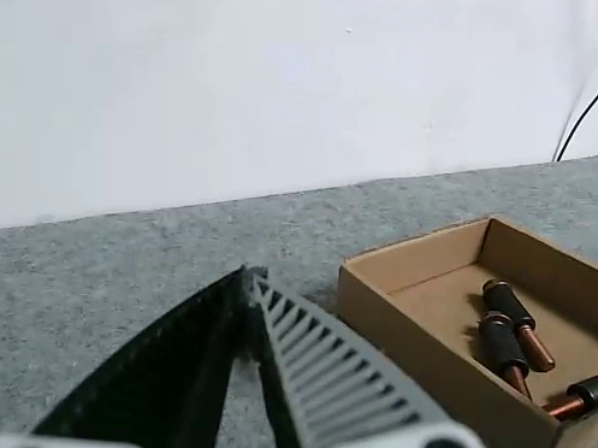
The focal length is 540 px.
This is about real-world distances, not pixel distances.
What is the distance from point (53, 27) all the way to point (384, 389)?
15.35 inches

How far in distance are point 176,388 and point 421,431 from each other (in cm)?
4.1

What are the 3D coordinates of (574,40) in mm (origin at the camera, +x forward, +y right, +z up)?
(618, 305, 204)

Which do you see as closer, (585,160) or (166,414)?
(166,414)

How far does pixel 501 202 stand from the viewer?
560 mm

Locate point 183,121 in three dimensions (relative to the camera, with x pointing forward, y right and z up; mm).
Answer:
(462, -100, 89)

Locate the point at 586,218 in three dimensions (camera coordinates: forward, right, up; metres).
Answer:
(0.544, 0.277, 0.006)

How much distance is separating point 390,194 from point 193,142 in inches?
8.20

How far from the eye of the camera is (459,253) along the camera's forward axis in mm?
424

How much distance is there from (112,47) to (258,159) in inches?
6.51

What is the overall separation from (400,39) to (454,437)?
489mm

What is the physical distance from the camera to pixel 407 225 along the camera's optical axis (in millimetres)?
497

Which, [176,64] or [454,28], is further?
[454,28]

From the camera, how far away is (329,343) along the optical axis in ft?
0.357

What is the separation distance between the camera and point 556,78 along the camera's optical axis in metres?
0.635

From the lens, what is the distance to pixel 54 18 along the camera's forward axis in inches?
15.08

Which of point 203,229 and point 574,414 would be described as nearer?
point 574,414

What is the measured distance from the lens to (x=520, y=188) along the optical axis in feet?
1.973

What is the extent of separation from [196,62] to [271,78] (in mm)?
71

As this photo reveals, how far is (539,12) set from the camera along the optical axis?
579 millimetres

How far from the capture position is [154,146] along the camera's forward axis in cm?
46.0

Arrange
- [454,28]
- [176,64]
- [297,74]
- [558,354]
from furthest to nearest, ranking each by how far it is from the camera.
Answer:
[454,28]
[297,74]
[176,64]
[558,354]

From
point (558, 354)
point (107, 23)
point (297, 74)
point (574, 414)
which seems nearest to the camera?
point (574, 414)
